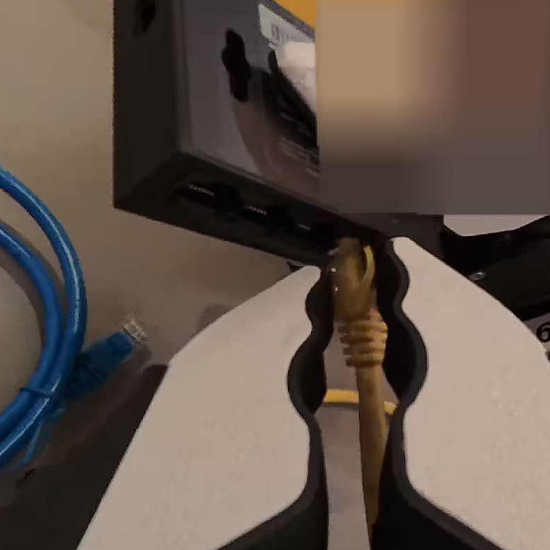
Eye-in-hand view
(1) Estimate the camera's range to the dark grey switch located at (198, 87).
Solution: I'd estimate 10.8 cm.
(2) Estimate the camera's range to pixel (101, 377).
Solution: I'd estimate 20.5 cm.
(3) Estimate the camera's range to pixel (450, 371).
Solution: I'd estimate 8.7 cm.
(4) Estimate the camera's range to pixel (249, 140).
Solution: I'd estimate 11.2 cm.
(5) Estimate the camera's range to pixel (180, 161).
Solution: I'd estimate 10.3 cm.
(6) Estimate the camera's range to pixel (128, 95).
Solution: I'd estimate 11.7 cm.
